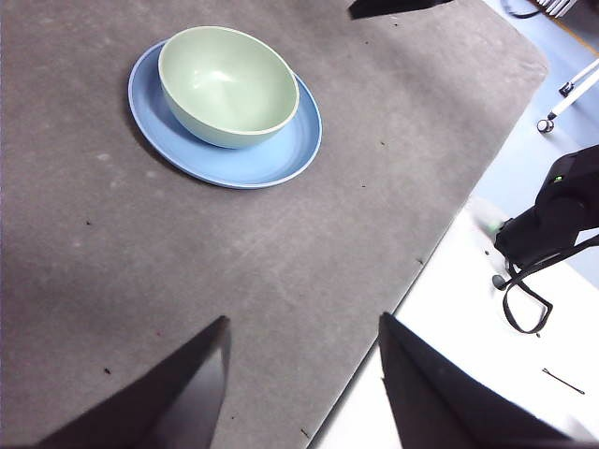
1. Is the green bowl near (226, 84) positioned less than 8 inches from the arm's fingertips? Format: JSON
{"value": false}
